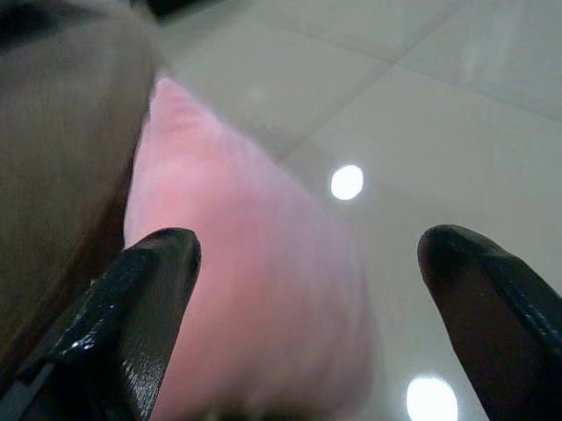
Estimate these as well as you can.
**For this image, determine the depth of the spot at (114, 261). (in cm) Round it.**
Approximately 8cm.

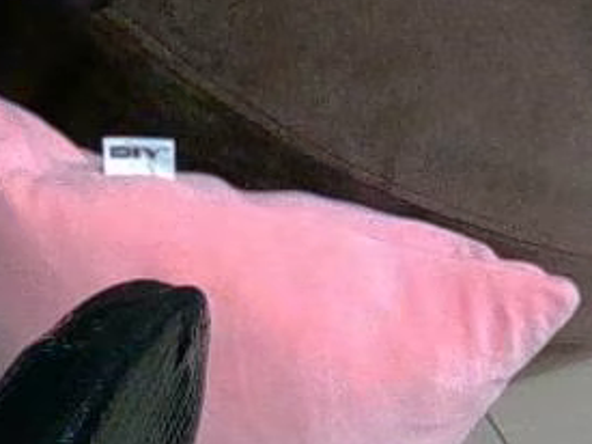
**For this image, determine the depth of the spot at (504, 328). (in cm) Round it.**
Approximately 39cm.

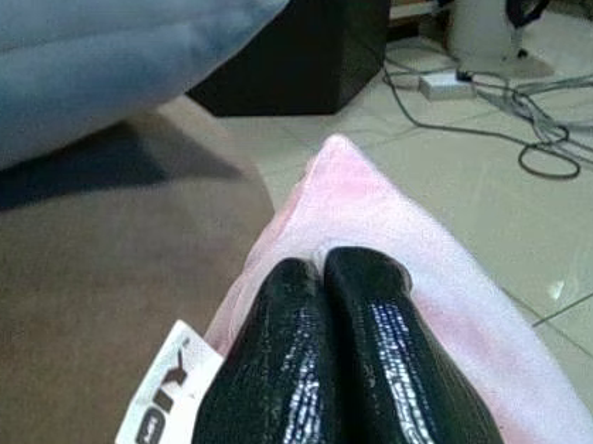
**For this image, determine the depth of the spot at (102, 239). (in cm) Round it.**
Approximately 27cm.

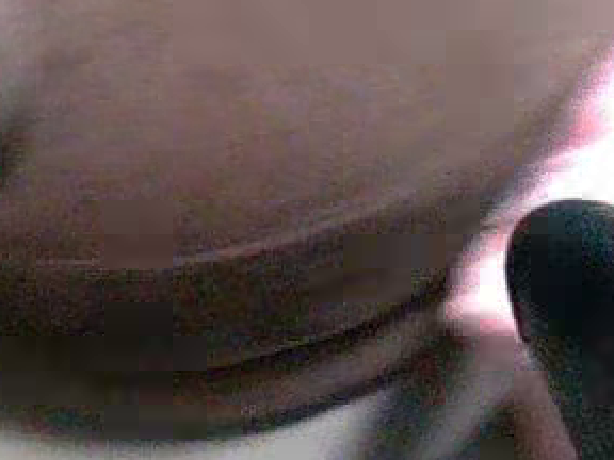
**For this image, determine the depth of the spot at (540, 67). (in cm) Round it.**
Approximately 50cm.

